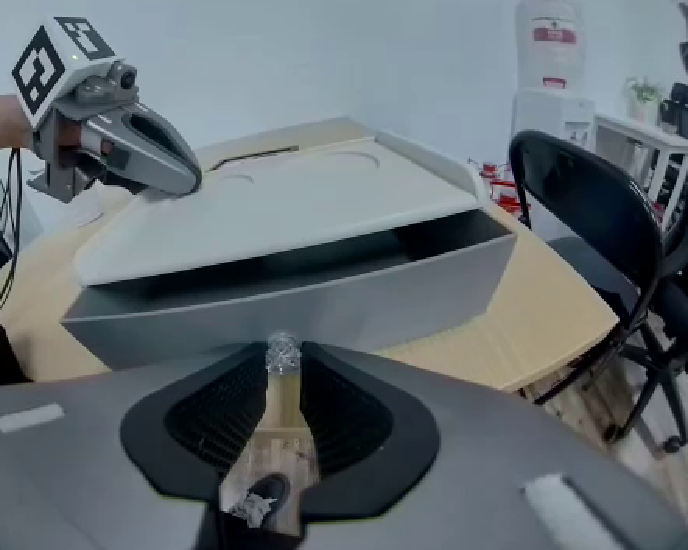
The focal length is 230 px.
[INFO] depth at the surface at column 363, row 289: 11.2 cm
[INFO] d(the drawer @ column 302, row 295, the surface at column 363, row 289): 2.8 cm
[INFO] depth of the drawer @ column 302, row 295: 10.5 cm
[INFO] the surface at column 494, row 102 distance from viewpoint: 86.6 cm
